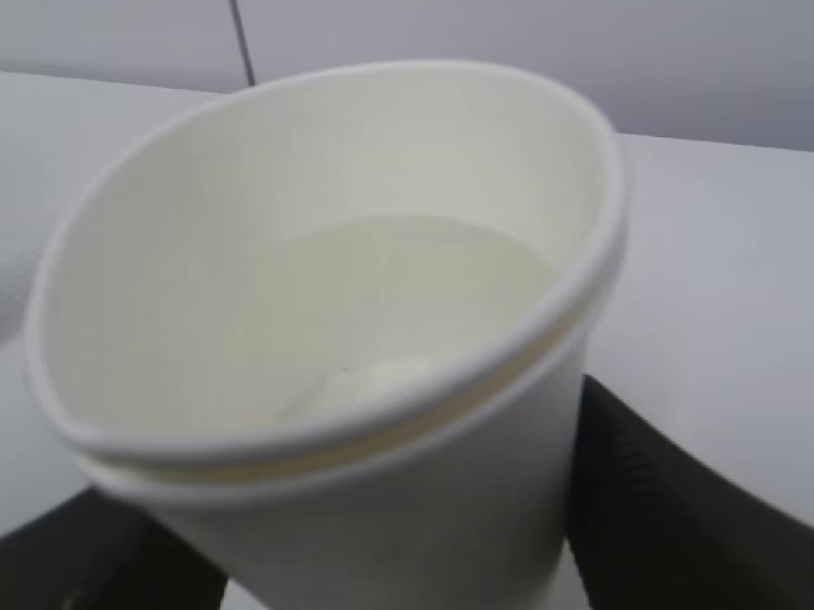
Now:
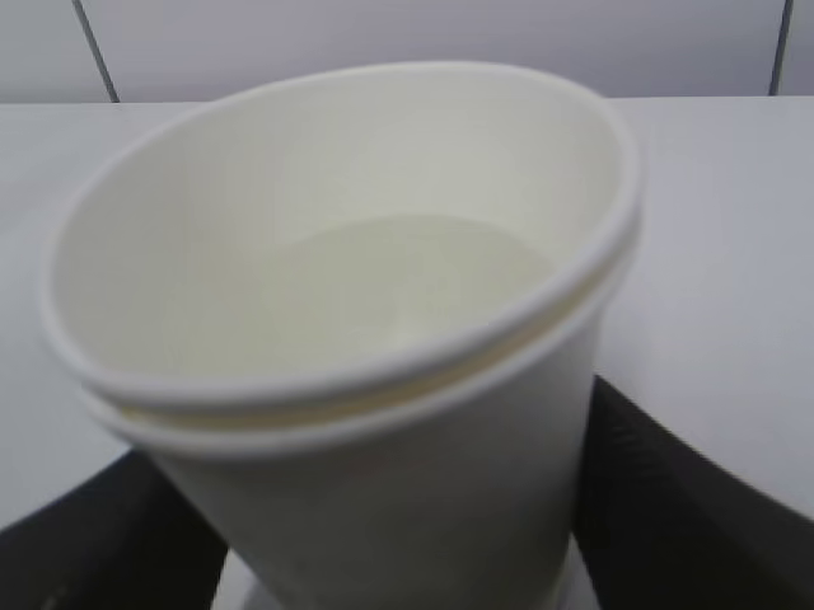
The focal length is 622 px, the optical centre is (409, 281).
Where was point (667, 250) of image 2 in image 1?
[795, 330]
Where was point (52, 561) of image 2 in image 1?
on the gripper
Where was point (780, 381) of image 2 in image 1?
out of view
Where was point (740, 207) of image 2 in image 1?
out of view
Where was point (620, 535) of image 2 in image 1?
on the gripper
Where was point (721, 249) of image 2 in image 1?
out of view
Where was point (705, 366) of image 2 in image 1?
out of view
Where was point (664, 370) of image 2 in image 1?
[789, 465]
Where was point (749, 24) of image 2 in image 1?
out of view
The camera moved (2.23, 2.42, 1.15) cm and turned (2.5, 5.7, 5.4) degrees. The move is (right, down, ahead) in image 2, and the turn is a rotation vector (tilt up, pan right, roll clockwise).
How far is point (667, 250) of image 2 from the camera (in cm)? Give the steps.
In image 1: (795, 330)
Lens distortion: small
Corrected for the turn = (795, 330) rotated by (-2.5, -5.7, -5.4) degrees = (719, 322)
Parallax in y = 322 - 250 = 72 px
Pixels from centre = 322 - 281 = 41 px
Depth = (focal length · move down - pixels from centre · move ahead) / parallax = (622 · 2.42 - 41 · 1.15) / 72 = (1505.24 - 47.15) / 72 = 1458.09 / 72 = 20.3 cm
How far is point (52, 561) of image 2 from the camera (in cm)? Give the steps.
In image 1: it moves with the camera, so can't triangulate
Depth by eye ≈ 6.5 cm
